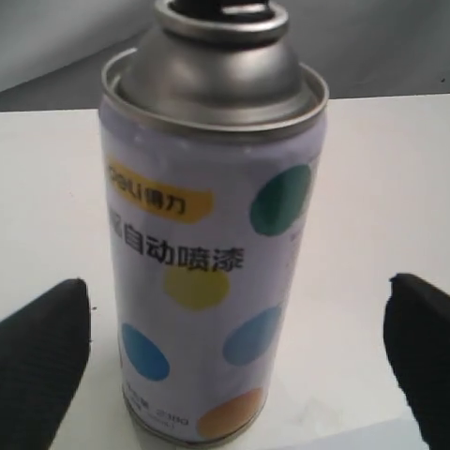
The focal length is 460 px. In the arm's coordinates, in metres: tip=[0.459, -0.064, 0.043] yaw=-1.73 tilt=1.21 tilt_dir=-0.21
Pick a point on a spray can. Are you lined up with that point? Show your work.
Spray can: pixel (212, 114)
Spot straight below the gripper: (223, 400)
Gap right in the picture ≈ -0.013 m
Gap up in the picture ≈ 0.019 m
Picture right, in the arm's axes = (cos(yaw), sin(yaw)) = (cos(-1.73), sin(-1.73)) = (-0.159, -0.987)
Picture up, in the arm's axes = (-sin(yaw), cos(yaw)) = (0.987, -0.159)
Move = gap right · picture right + gap up · picture up = -0.013 · (-0.159, -0.987) + 0.019 · (0.987, -0.159) = (0.021, 0.010) m
New position = tip + move = (0.459, -0.064) + (0.021, 0.010) = (0.480, -0.054) m
Distance to move = √(0.021² + 0.010²) = 0.023 m
Lined up (within 0.02 m)? 0.023 ≥ 0.02, so no
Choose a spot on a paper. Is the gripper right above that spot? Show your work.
Paper: pixel (396, 435)
Spot straight below the gripper: (223, 400)
Gap right in the picture ≈ 0.072 m
Gap up in the picture ≈ 0.007 m (as if seen from straight overhead; perspective puts the point's pixel below the landing spot)
Picture right, in the arm's axes = (cos(yaw), sin(yaw)) = (cos(-1.73), sin(-1.73)) = (-0.159, -0.987)
Picture up, in the arm's axes = (-sin(yaw), cos(yaw)) = (0.987, -0.159)
Move = gap right · picture right + gap up · picture up = 0.072 · (-0.159, -0.987) + 0.007 · (0.987, -0.159) = (-0.005, -0.072) m
New position = tip + move = (0.459, -0.064) + (-0.005, -0.072) = (0.454, -0.136) m
Distance to move = √((-0.005)² + (-0.072)²) = 0.072 m
Lined up (within 0.02 m)? 0.072 ≥ 0.02, so no
